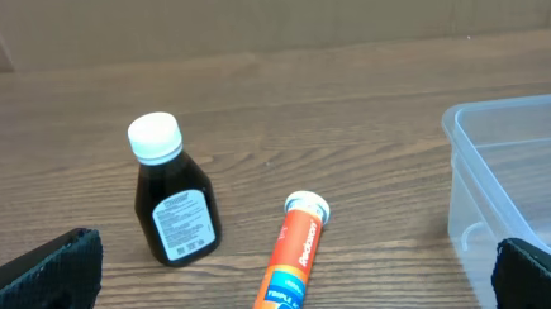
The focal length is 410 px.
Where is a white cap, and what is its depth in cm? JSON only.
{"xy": [156, 137], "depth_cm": 25.2}
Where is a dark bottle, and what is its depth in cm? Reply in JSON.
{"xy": [175, 201], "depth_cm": 26.7}
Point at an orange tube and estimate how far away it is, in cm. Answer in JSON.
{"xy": [283, 291], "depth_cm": 24.0}
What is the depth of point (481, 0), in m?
0.583
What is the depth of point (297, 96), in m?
0.491
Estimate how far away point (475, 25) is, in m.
0.602
